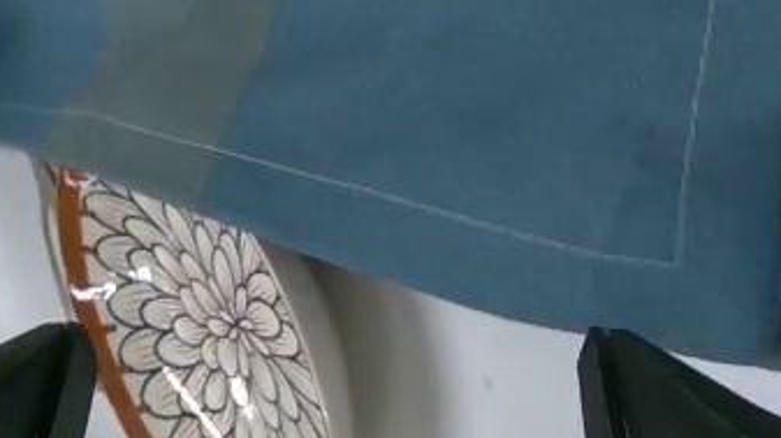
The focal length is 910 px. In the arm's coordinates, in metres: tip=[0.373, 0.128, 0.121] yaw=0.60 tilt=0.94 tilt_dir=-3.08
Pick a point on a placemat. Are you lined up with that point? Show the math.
Placemat: at (418, 28)
Going straight down, the gripper lands at: (677, 194)
Gap right in the image ≈ -0.085 m
Gap up in the image ≈ 0.023 m
Image right, in the arm's axes = (cos(yaw), sin(yaw)) = (cos(0.60), sin(0.60)) = (0.825, 0.565)
Image up, in the arm's axes = (-sin(yaw), cos(yaw)) = (-0.565, 0.825)
Move = gap right * image right + gap up * image up = -0.085 * (0.825, 0.565) + 0.023 * (-0.565, 0.825) = (-0.083, -0.029) m
Target = tip + move = (0.373, 0.128) + (-0.083, -0.029) = (0.290, 0.099) m
Distance to move = sqrt((-0.083)^2 + (-0.029)^2) = 0.088 m
Lined up (within 0.02 m)? 0.088 >= 0.02, so no
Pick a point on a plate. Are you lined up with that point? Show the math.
Plate: at (198, 378)
Going straight down, the gripper lands at: (677, 194)
Gap right in the image ≈ -0.226 m
Gap up in the image ≈ -0.166 m
Image right, in the arm's axes = (cos(yaw), sin(yaw)) = (cos(0.60), sin(0.60)) = (0.825, 0.565)
Image up, in the arm's axes = (-sin(yaw), cos(yaw)) = (-0.565, 0.825)
Move = gap right * image right + gap up * image up = -0.226 * (0.825, 0.565) + (-0.166) * (-0.565, 0.825) = (-0.093, -0.265) m
Target = tip + move = (0.373, 0.128) + (-0.093, -0.265) = (0.280, -0.137) m
Distance to move = sqrt((-0.093)^2 + (-0.265)^2) = 0.281 m
Lined up (within 0.02 m)? 0.281 >= 0.02, so no
